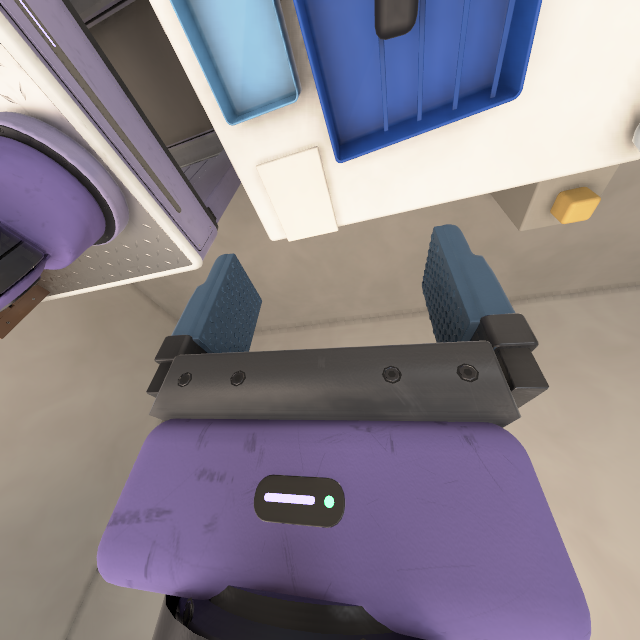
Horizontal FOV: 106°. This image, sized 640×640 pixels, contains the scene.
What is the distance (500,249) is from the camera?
152.2 cm

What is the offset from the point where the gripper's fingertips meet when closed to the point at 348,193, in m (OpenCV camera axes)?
(0.057, -0.254, 0.404)

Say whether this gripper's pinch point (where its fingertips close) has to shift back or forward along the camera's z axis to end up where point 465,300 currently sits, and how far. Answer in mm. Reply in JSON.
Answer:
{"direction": "back", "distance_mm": 50}

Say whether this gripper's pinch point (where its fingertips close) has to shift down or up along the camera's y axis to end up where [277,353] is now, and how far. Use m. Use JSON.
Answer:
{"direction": "down", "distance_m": 0.037}

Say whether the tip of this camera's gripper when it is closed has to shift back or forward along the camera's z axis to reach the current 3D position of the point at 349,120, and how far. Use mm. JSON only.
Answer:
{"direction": "forward", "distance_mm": 299}

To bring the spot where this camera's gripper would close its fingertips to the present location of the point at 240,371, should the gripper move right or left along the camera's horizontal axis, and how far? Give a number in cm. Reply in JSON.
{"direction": "left", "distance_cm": 3.0}

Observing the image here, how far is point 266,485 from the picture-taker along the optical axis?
0.051 meters

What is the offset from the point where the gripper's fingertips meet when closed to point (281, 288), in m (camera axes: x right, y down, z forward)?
(-0.316, -0.226, 1.799)

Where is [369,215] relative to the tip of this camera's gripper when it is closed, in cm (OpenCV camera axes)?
(11.1, -22.2, 44.1)

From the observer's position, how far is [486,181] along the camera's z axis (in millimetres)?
496

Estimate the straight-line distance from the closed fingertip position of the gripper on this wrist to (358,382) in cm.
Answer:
7.9

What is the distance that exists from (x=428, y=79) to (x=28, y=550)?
2.532 m

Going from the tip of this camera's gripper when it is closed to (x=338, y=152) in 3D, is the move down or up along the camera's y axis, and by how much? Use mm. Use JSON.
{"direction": "up", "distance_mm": 273}

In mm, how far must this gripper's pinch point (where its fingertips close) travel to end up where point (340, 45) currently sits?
448

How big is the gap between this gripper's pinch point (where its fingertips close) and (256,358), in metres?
0.072

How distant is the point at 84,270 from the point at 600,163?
3.645ft

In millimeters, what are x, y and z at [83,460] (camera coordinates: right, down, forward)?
(-1527, 907, 1549)

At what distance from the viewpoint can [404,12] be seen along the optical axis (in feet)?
0.907

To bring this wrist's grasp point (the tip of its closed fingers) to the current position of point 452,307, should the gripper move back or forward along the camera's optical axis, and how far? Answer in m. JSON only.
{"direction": "back", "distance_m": 0.040}

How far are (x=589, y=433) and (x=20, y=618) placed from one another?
3119mm
